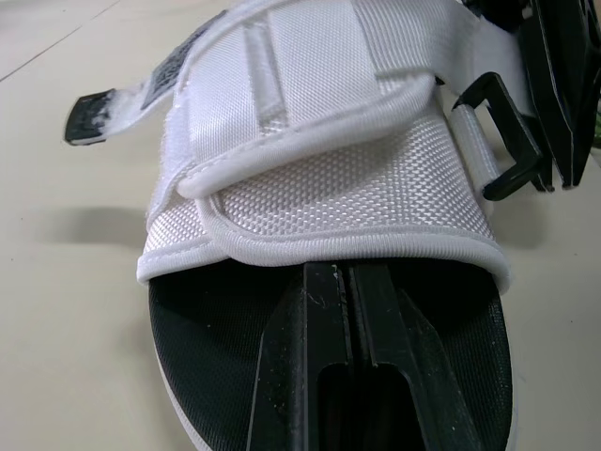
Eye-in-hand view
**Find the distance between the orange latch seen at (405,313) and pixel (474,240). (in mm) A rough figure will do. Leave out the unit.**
not visible

**Where in the image can you see the footbed?**
(217,376)

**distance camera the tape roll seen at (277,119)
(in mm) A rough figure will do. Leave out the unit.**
tape roll not visible

